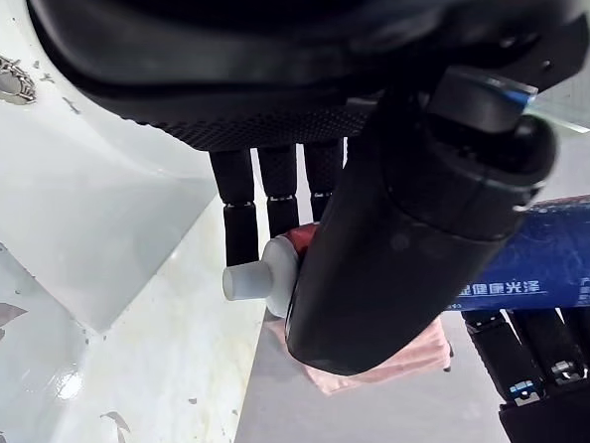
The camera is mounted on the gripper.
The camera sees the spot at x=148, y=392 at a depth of 279 millimeters.
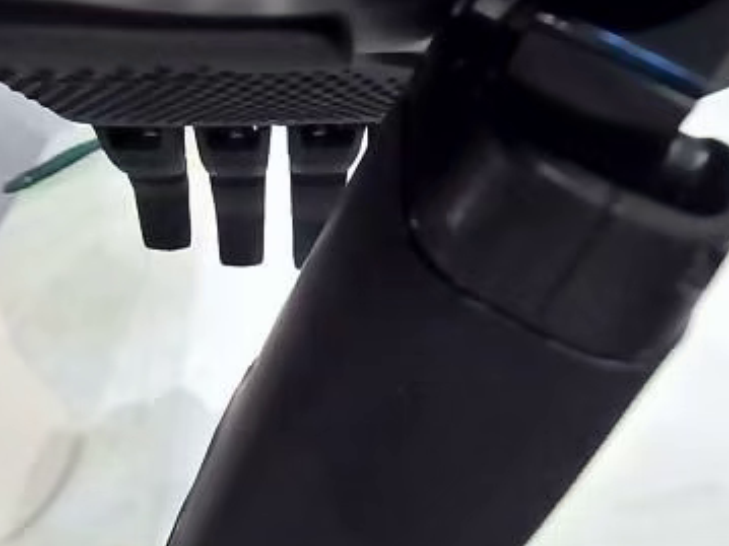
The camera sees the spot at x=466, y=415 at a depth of 64 millimeters.
